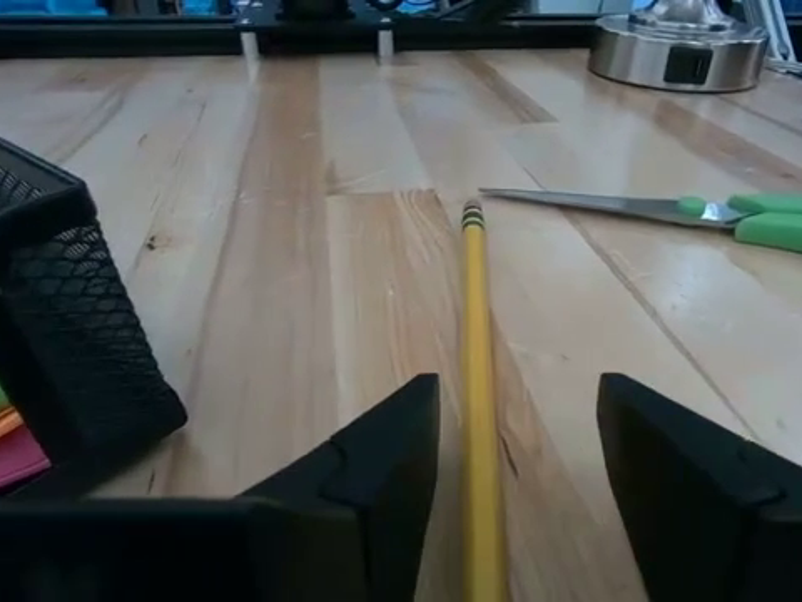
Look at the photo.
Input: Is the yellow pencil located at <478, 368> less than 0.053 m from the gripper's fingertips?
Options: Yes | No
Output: Yes
